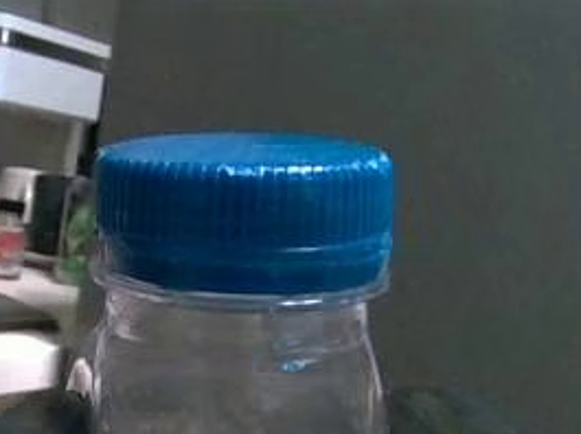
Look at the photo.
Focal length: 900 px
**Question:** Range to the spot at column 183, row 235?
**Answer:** 7.8 cm

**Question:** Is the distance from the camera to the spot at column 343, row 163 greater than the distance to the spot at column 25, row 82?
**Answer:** no

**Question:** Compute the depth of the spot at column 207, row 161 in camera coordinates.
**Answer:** 8.0 cm

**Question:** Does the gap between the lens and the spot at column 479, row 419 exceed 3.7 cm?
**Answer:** yes

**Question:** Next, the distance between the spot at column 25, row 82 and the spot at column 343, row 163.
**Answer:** 117.3 cm

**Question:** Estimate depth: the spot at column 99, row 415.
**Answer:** 8.6 cm

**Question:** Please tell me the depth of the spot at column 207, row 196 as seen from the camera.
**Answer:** 7.7 cm

